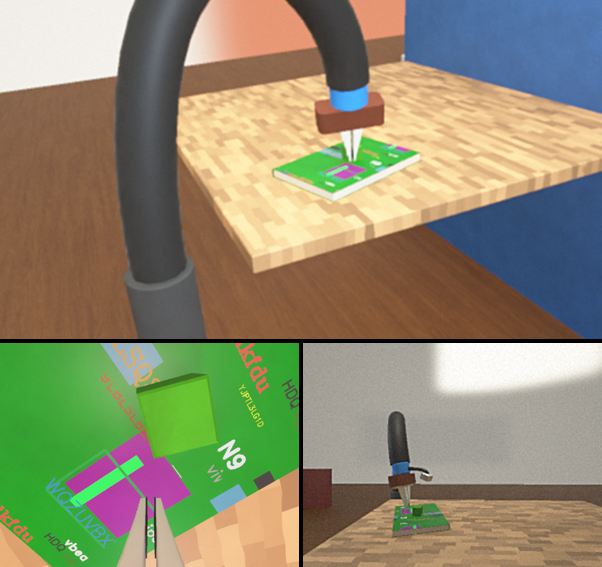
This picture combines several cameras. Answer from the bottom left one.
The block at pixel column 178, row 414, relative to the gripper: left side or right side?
right

